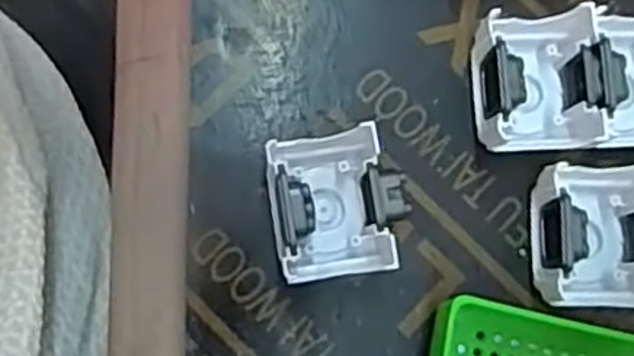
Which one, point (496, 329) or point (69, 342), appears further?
point (69, 342)

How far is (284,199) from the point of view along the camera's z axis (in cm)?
34.1

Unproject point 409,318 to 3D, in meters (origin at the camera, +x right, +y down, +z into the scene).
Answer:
(0.039, 0.059, 0.371)

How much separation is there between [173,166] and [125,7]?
72mm

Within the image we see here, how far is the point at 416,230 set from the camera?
0.377 metres

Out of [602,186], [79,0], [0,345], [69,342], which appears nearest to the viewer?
[0,345]

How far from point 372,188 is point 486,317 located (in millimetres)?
73

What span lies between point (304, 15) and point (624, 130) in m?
0.148

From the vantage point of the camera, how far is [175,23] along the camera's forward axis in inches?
14.54

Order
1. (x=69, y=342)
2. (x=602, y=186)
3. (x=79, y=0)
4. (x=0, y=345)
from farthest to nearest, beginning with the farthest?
(x=79, y=0), (x=69, y=342), (x=602, y=186), (x=0, y=345)

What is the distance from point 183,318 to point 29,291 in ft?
0.210

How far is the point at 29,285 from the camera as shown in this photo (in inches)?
14.06

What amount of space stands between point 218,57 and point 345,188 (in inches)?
3.13

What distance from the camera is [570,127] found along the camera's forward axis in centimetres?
37.3

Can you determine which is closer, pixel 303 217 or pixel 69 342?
pixel 303 217

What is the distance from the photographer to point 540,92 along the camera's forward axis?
38.0cm

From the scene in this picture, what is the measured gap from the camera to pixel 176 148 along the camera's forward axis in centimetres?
36.3

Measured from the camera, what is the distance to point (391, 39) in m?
0.386

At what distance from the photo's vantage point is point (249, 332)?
14.35 inches

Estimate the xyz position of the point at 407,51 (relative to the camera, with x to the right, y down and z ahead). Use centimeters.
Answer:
(4.0, -5.6, 38.7)

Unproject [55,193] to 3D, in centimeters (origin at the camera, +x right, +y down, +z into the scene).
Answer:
(-13.6, 0.8, 45.4)

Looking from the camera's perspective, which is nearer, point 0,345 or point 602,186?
point 0,345
